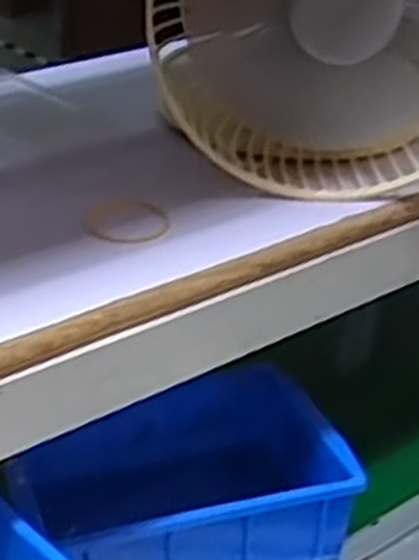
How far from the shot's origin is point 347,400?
47.07 inches

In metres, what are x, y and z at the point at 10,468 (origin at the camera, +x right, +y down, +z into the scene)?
(-0.113, 0.107, 0.586)

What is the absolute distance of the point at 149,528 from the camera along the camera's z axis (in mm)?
576

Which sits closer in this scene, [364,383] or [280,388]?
[280,388]

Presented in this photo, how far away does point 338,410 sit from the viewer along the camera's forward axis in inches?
47.52

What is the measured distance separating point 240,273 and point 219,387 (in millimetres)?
165

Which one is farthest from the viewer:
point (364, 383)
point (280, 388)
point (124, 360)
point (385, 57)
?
point (364, 383)

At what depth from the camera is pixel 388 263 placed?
572 mm

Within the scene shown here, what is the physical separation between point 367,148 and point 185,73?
108 millimetres

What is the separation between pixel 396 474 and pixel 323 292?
686mm

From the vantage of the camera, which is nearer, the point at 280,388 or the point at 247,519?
the point at 247,519

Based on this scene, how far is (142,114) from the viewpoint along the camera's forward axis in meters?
0.608

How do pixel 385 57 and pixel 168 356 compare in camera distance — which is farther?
pixel 385 57

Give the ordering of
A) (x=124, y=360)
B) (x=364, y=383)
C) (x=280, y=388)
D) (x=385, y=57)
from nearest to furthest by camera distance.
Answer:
(x=124, y=360), (x=385, y=57), (x=280, y=388), (x=364, y=383)

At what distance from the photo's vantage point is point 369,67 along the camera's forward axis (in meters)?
0.565

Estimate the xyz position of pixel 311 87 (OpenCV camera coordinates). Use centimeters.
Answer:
(5.5, -10.5, 56.8)

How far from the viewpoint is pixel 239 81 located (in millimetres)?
560

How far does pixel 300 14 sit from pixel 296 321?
0.155 meters

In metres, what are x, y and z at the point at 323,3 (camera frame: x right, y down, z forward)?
(0.056, -0.136, 0.513)

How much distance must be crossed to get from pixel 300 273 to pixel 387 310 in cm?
60.1

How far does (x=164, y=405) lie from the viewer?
2.192 ft

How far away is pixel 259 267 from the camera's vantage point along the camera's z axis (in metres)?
0.501

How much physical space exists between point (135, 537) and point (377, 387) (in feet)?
2.075
